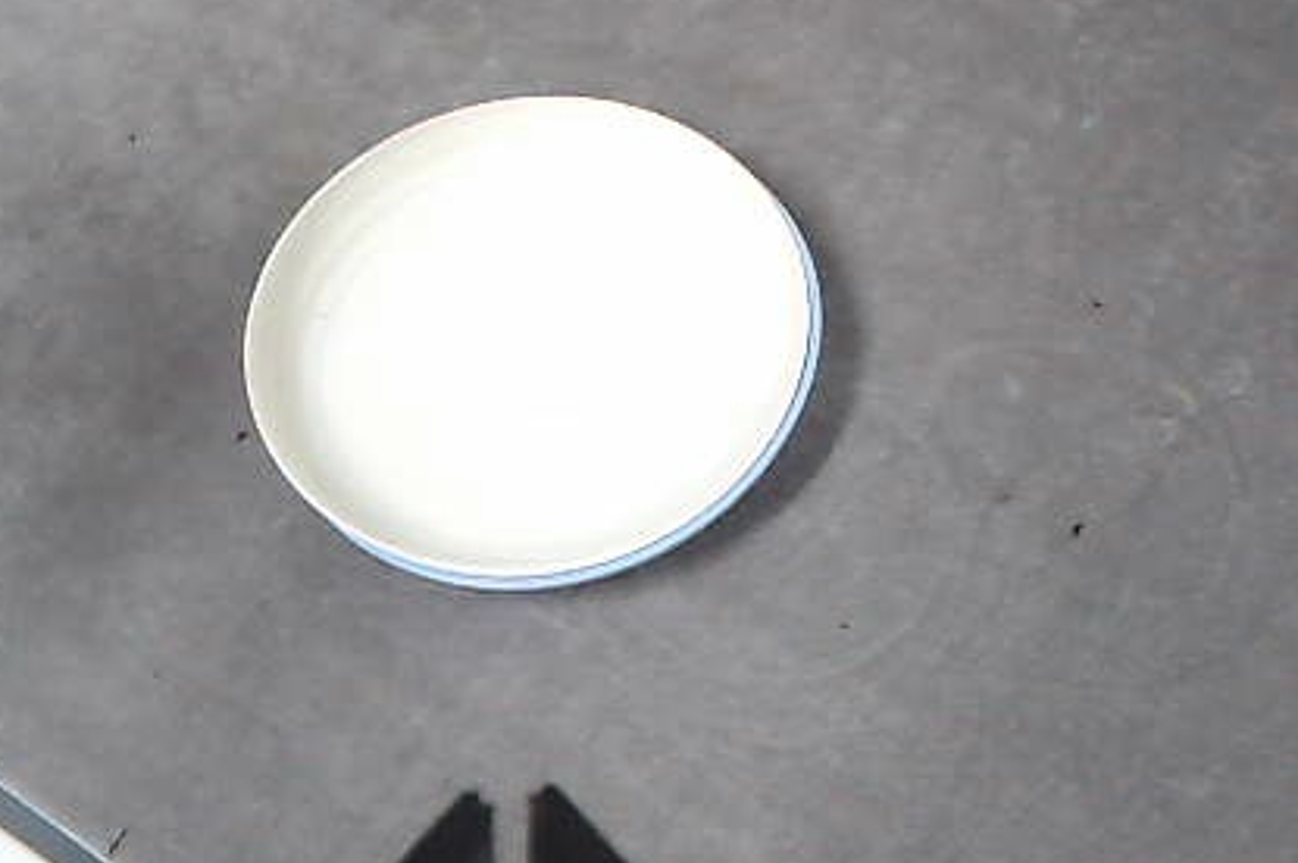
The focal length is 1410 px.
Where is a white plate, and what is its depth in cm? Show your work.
Pixel: (530, 345)
Opposite edges: (340, 531), (721, 151)
Size in pixels = √((721 − 340)² + (531 − 151)²) = 538 px
True size ≈ 19.7 cm
Distance from the camera = focal length × true size / size in pixels = 1410 × 19.7 / 538 = 51.6 cm
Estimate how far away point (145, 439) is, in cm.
54.8
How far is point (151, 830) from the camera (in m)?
0.47
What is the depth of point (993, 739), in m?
0.42
